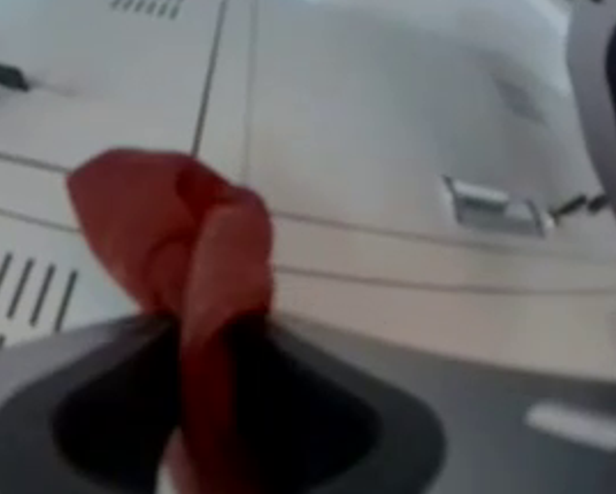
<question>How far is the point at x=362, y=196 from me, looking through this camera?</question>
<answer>22.3 cm</answer>
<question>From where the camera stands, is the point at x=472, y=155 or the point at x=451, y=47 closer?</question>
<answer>the point at x=472, y=155</answer>
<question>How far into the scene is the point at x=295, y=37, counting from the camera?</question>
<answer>28.1 cm</answer>
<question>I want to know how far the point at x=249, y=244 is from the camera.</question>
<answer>11.1 cm</answer>
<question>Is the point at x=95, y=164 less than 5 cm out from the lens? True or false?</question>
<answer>false</answer>
